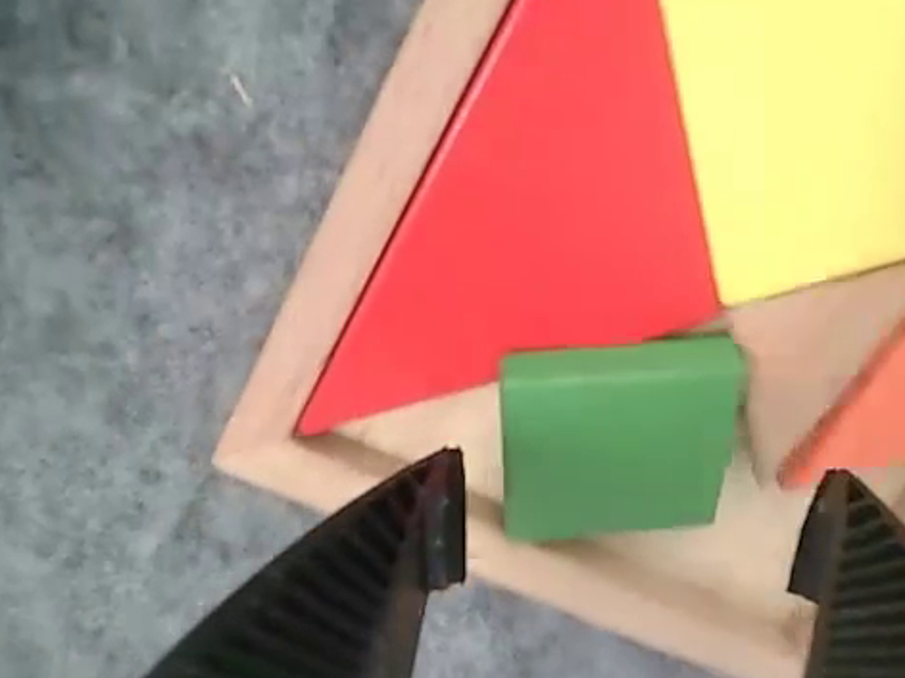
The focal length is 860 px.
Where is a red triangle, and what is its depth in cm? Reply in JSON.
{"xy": [538, 248], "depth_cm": 12.8}
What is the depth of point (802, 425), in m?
0.145
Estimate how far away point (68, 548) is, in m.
0.154
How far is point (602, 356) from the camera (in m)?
0.134
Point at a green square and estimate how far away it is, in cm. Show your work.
Pixel: (619, 436)
Endpoints: (503, 450), (736, 425)
Size in the image = √((736 - 503)² + (450 - 425)²) = 234 px
True size ≈ 3.7 cm
Distance from the camera = focal length · true size / size in the image = 860 · 3.7 / 234 = 13.6 cm
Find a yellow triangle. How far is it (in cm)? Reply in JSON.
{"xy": [846, 95], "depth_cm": 12.0}
